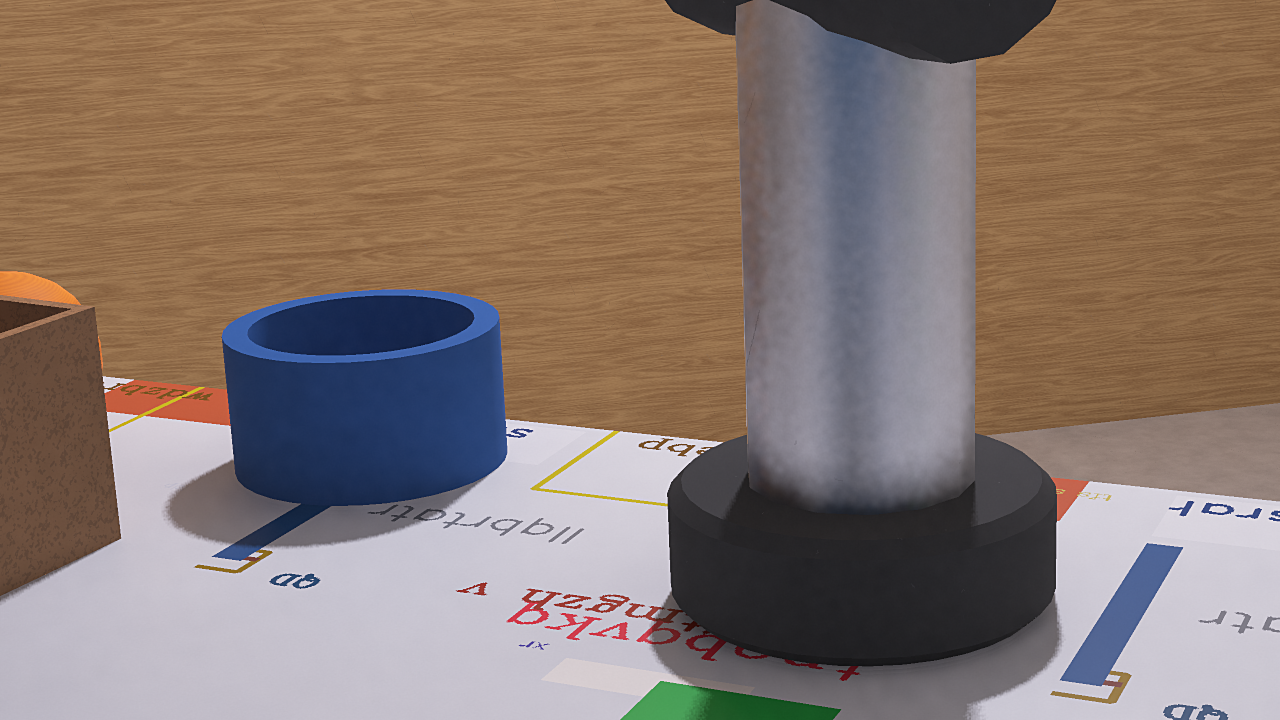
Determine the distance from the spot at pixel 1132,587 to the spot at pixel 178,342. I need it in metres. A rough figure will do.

2.9 metres.

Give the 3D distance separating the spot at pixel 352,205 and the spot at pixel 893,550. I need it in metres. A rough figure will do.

2.9 metres.

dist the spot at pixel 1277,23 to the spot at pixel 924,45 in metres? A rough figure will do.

3.3 metres.

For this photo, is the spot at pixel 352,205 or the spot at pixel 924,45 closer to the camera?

The spot at pixel 924,45.

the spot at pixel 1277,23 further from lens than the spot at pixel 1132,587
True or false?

True.

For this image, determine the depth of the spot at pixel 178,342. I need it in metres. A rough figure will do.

3.4 metres.

